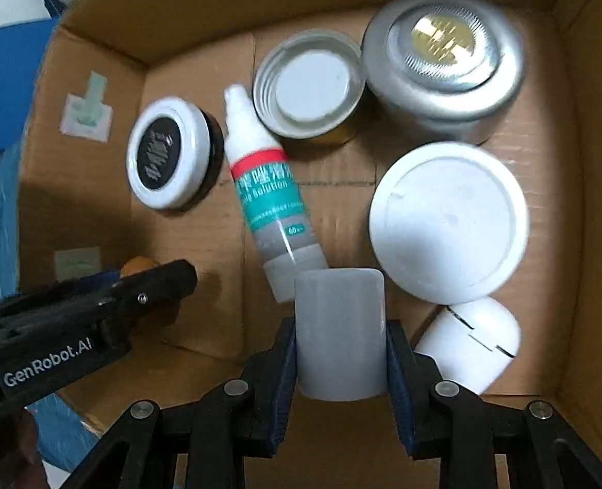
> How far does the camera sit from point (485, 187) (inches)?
4.0 inches
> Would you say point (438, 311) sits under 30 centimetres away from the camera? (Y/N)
Y
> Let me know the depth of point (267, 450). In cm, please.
6.4 centimetres
